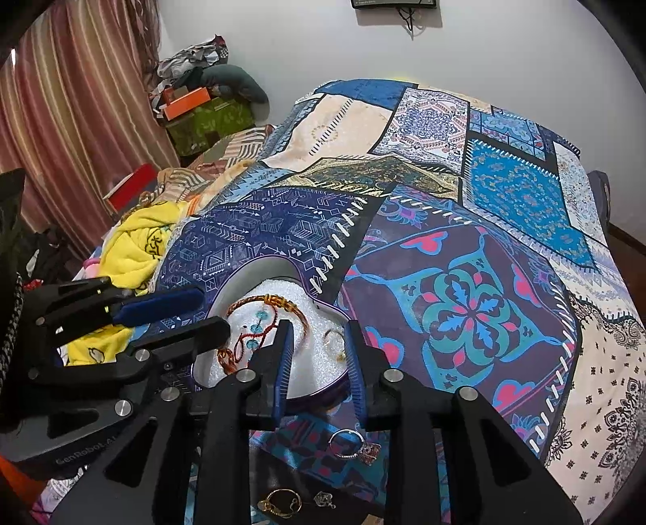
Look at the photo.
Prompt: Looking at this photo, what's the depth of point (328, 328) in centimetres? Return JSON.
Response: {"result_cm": 14.7}

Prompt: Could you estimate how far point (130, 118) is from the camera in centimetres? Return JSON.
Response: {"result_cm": 112.7}

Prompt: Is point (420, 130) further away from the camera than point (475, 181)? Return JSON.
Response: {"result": true}

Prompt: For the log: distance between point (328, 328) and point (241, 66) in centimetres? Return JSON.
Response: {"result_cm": 180.7}

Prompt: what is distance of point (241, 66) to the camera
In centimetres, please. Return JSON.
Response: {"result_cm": 121.0}

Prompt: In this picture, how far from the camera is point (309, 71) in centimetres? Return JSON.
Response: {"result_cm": 111.5}

